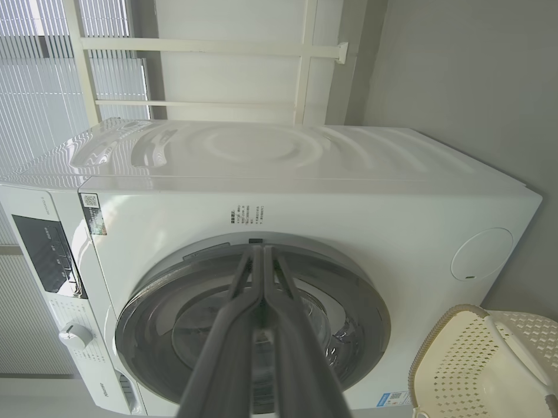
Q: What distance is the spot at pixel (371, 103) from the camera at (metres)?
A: 1.082 metres
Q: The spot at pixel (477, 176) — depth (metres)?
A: 0.483 metres
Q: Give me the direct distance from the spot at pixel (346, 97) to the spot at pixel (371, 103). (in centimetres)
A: 9.6 centimetres
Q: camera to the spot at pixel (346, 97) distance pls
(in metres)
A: 1.109 metres
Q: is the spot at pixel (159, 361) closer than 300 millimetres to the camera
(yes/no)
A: No
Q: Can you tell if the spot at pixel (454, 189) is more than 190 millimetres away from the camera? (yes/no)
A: Yes
